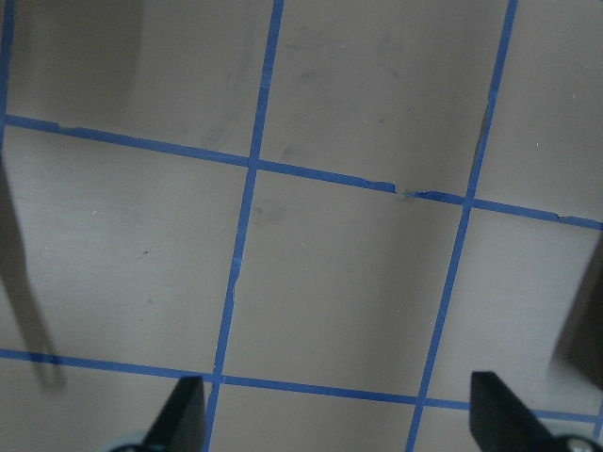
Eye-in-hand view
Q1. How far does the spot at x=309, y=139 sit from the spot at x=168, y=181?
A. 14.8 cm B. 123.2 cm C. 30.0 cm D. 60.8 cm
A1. A.

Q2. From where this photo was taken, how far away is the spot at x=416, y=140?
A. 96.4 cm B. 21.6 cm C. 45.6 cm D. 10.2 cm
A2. C.

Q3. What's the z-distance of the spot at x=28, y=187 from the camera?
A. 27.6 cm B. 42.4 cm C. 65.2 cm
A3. B.

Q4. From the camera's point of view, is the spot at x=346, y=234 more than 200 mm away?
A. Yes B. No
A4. A.

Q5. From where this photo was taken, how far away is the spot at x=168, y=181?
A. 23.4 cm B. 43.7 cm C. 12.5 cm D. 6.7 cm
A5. B.

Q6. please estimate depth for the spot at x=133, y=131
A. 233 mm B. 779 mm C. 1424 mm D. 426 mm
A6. D.

